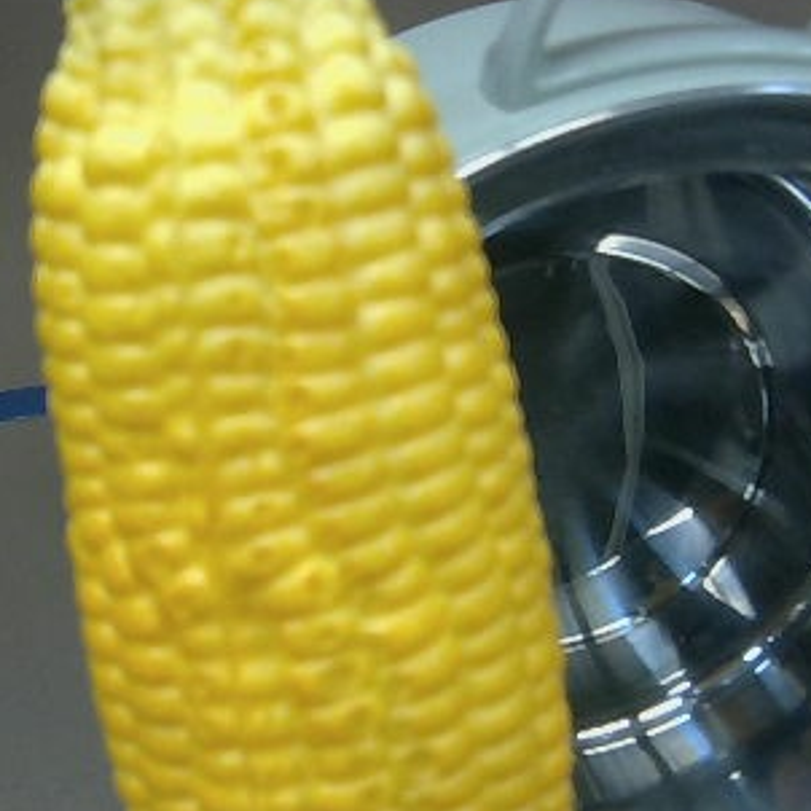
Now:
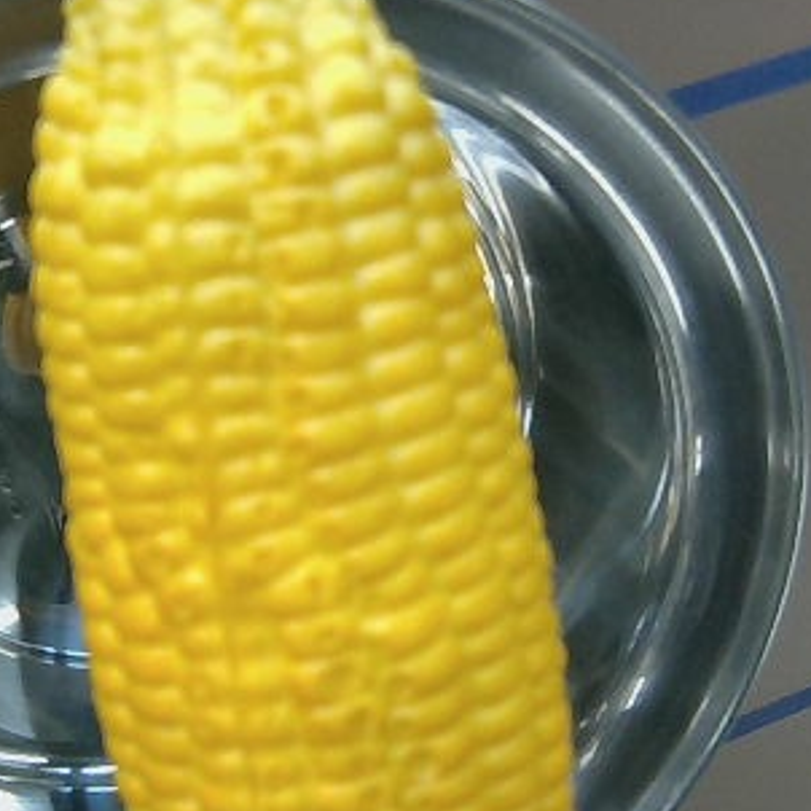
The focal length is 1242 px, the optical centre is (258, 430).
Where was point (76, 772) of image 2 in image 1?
hidden
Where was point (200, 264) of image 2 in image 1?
moved
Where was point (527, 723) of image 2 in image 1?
moved
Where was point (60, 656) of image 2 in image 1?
hidden
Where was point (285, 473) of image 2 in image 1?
moved
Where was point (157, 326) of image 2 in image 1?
moved
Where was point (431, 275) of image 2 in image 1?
moved
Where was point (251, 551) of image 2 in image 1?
moved
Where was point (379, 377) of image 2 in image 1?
moved
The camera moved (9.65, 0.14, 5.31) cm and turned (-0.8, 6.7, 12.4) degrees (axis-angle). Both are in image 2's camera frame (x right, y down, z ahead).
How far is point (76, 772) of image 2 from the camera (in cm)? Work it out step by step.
In image 1: hidden, so can't triangulate
Depth ≈ 30.7 cm
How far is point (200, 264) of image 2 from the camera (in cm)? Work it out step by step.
In image 1: it moved, so can't triangulate
Depth ≈ 9.9 cm
